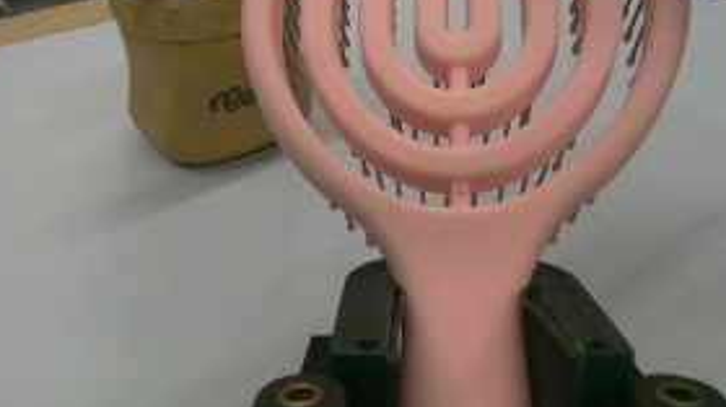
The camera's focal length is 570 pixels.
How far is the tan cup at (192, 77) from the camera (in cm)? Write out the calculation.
Physical size ≈ 6.5 cm
Endpoints: (179, 8), (208, 161)
Size in pixels = √((208 − 179)² + (161 − 8)²) = 156 px
Distance = focal length × physical size / size in pixels = 570 × 6.5 / 156 = 23.8 cm
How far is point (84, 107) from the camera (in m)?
0.293
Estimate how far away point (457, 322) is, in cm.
7.9
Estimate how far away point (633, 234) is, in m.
0.241
